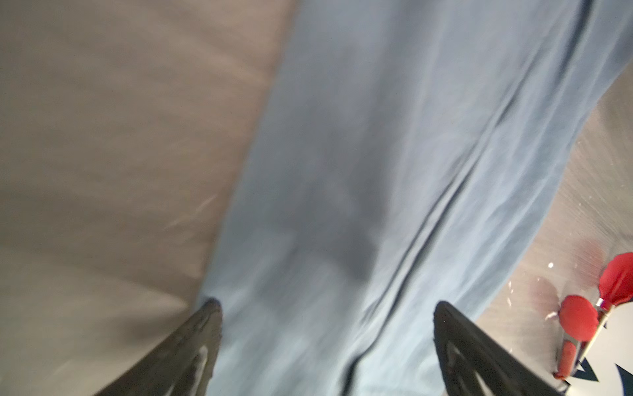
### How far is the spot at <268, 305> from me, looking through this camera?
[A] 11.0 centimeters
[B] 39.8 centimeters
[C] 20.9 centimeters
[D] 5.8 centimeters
[A]

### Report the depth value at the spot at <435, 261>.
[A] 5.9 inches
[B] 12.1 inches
[A]

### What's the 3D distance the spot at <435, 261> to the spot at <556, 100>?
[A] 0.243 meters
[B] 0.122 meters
[B]

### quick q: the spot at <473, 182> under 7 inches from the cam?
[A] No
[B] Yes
[B]

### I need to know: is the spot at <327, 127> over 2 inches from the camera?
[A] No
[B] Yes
[B]

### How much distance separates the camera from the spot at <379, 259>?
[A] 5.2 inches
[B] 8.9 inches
[A]

